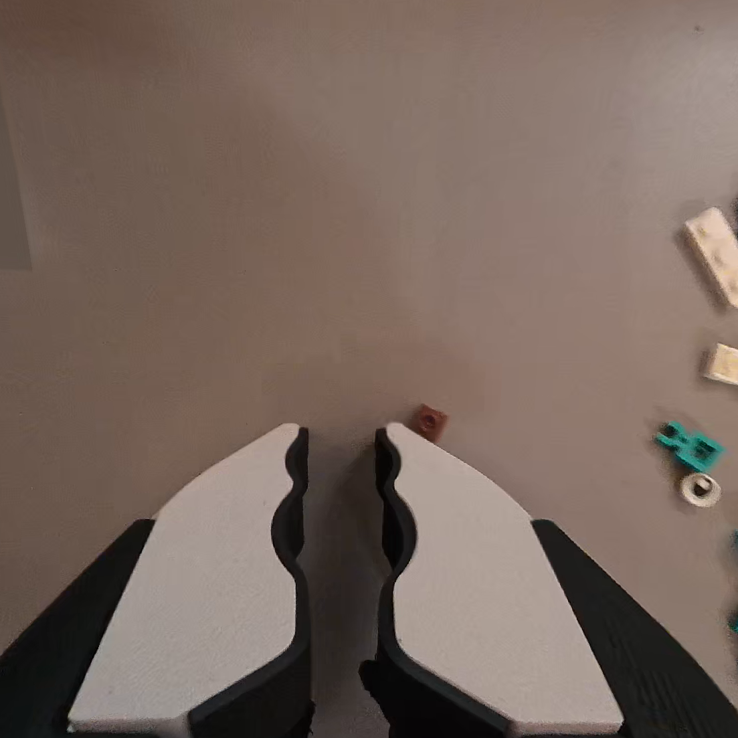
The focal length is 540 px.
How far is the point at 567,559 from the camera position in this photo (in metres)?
0.082

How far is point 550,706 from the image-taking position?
0.059 m

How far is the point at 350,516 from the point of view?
14.6cm

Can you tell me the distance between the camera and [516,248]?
15.5 centimetres

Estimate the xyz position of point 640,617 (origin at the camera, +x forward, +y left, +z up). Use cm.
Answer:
(7.2, -3.8, -3.5)

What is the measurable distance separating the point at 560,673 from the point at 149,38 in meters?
0.194

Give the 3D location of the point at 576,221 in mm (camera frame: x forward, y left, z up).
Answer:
(155, -55, 36)

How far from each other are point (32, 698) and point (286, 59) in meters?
0.168

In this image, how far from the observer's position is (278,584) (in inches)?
2.94

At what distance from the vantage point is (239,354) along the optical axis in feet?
0.514

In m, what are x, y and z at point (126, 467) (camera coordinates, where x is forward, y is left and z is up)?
(0.154, 0.072, -0.030)

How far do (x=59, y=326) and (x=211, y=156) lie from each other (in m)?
0.067

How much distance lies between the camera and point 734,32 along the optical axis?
0.521 ft

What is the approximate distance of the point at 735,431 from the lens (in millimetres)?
141

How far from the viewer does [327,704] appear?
0.450 ft
